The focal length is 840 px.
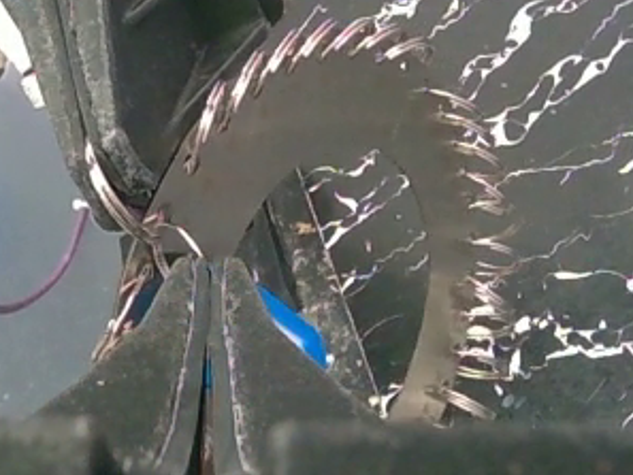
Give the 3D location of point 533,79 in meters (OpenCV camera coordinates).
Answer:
(0.133, -0.098, 0.527)

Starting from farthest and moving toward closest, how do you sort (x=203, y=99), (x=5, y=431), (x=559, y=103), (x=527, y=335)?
(x=559, y=103)
(x=527, y=335)
(x=203, y=99)
(x=5, y=431)

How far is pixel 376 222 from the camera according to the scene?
54.0 centimetres

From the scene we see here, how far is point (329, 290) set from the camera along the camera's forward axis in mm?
537

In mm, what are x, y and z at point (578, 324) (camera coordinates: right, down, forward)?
(133, 44, 452)

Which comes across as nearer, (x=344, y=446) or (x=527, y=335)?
(x=344, y=446)

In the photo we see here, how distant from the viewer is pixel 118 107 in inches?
5.63

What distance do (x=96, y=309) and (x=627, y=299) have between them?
374 mm

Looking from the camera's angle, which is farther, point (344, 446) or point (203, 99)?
point (203, 99)

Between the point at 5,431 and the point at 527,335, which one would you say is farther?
the point at 527,335

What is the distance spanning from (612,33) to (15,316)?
1.615ft

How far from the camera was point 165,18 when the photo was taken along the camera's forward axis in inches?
7.03

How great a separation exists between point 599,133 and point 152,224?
0.395 m

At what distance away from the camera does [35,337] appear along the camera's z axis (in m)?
0.653

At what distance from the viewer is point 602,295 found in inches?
17.80

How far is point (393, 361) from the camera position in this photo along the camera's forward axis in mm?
495

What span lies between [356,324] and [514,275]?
0.097m

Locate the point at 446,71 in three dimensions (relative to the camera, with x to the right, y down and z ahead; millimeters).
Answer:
(86, -111, 563)

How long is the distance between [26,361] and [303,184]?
265 millimetres

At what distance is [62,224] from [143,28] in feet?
1.842

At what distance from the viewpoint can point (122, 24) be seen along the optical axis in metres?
0.155

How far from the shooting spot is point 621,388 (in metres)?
0.429

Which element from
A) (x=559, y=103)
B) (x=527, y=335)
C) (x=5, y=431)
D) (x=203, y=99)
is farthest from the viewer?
(x=559, y=103)
